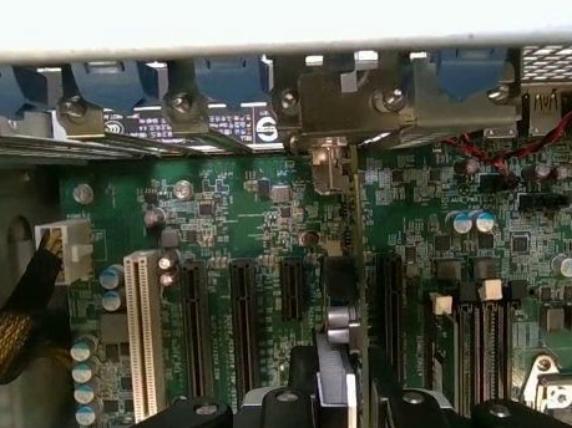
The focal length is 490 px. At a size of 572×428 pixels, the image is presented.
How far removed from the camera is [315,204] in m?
0.204

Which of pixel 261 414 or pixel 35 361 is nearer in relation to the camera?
pixel 261 414

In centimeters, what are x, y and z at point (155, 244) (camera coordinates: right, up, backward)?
(-5.5, -1.3, -20.7)

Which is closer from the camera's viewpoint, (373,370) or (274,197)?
(373,370)

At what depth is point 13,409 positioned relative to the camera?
0.181m

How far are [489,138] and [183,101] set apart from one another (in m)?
0.139

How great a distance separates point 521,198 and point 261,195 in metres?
0.109

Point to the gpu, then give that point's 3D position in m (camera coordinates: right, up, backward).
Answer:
(337, 325), at (0.015, -0.032, -0.140)

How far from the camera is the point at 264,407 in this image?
10.4 centimetres

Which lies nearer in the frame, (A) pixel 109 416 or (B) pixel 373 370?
(B) pixel 373 370

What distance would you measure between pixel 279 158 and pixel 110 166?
0.230 feet

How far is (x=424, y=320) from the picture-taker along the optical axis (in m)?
0.208

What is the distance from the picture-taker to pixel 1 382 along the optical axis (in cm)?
14.9

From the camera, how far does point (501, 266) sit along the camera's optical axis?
8.10 inches

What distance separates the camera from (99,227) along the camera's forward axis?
0.207 m

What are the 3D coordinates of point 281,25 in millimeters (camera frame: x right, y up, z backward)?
(-1, 20, -52)

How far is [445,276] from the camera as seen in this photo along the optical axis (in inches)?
7.99
